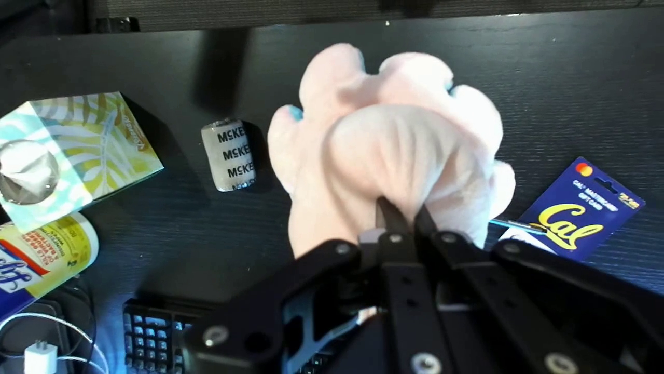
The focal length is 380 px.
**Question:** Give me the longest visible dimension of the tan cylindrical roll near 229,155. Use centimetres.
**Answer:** 8.4 cm

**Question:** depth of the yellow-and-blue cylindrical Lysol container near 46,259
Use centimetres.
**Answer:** 49.0 cm

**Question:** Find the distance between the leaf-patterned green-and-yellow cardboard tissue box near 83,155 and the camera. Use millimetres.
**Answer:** 405 mm

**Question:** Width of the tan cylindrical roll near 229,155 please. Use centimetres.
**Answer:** 5.2 cm

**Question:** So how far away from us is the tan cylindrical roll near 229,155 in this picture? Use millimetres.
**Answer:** 448 mm

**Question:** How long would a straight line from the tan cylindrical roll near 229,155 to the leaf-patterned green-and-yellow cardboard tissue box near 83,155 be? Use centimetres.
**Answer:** 14.9 cm

